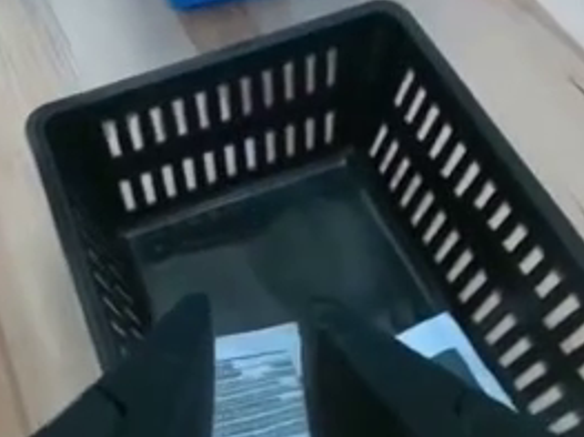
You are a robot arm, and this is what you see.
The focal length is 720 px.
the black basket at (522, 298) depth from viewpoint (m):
0.193
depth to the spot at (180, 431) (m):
0.066
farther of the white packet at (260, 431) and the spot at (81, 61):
spot at (81, 61)
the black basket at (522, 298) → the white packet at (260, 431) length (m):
0.076
